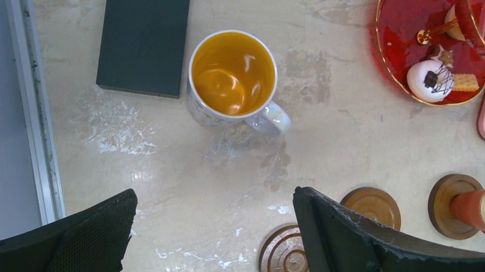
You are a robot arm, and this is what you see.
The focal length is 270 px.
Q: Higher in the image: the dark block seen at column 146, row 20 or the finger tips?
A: In the image, the dark block seen at column 146, row 20 appears higher than the finger tips.
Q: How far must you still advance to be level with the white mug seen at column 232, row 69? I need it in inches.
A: About 9.1 inches, forward only.
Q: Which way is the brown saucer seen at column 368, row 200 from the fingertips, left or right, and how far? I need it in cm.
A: Around 21.4 centimetres right.
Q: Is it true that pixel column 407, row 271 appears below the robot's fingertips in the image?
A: Yes.
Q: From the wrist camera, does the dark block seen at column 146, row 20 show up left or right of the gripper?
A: That's left.
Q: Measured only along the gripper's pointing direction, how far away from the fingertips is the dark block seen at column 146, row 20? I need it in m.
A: 0.263 metres in the pointing direction.
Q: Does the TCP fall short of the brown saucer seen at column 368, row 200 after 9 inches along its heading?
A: no
